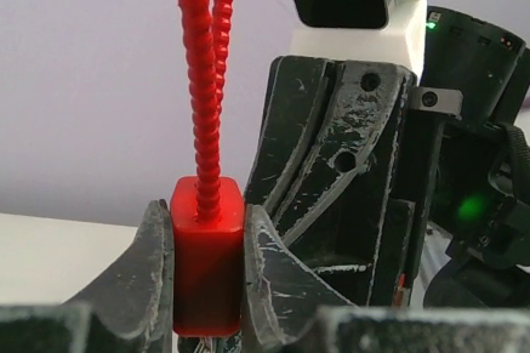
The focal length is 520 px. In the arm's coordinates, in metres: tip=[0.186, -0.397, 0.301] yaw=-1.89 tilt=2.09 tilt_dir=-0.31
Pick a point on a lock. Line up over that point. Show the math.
Lock: at (206, 242)
Where the gripper would land: below the picture
Gap right in the picture ≈ -0.001 m
Gap up in the picture ≈ -0.029 m, ignoring height (the point only appears above the landing spot because of the viewpoint)
Picture right, in the arm's axes = (cos(yaw), sin(yaw)) = (cos(-1.89), sin(-1.89)) = (-0.314, -0.949)
Picture up, in the arm's axes = (-sin(yaw), cos(yaw)) = (0.949, -0.314)
Move = gap right × picture right + gap up × picture up = -0.001 × (-0.314, -0.949) + (-0.029) × (0.949, -0.314) = (-0.027, 0.010) m
New position = tip + move = (0.186, -0.397) + (-0.027, 0.010) = (0.159, -0.387) m
Length of the move = √((-0.027)² + 0.010²) = 0.029 m
Lined up already (within 0.02 m)? 0.029 ≥ 0.02, so no
